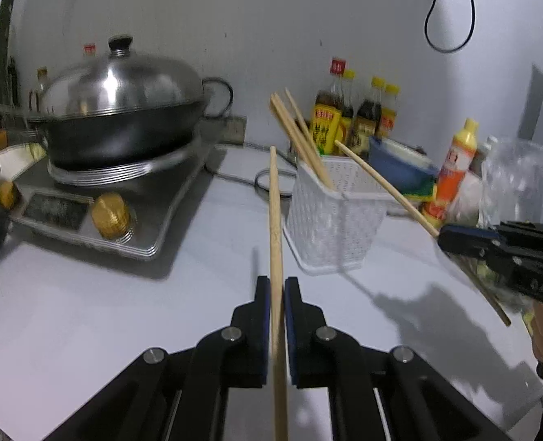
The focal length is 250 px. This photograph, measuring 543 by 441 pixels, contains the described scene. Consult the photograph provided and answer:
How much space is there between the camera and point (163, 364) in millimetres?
65

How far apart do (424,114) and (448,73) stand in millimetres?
160

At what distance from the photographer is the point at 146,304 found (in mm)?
236

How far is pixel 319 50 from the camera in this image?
0.496 metres

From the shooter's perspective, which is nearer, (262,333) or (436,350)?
(262,333)

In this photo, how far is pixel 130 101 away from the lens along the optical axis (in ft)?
0.786

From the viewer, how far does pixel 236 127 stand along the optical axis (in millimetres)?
608

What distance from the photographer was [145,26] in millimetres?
433

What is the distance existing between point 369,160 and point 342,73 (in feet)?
0.630

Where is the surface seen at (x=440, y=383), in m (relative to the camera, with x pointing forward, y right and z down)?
(0.049, 0.049, 0.048)

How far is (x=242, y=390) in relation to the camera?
0.601 ft

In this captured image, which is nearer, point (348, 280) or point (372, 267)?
point (348, 280)

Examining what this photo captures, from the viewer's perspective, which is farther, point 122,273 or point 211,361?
point 122,273

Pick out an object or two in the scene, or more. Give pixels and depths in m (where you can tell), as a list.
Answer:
- wooden chopstick (275, 211): 0.161 m
- lidded wok (118, 105): 0.230 m
- orange bottle (457, 170): 0.369 m
- white perforated basket (334, 219): 0.263 m
- cable (240, 179)
- induction cooker (106, 202): 0.209 m

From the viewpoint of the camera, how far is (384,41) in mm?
465

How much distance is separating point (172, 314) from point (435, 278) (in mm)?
379

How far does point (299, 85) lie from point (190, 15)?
1.101 ft

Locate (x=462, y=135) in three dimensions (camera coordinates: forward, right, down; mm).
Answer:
(344, 355, -158)
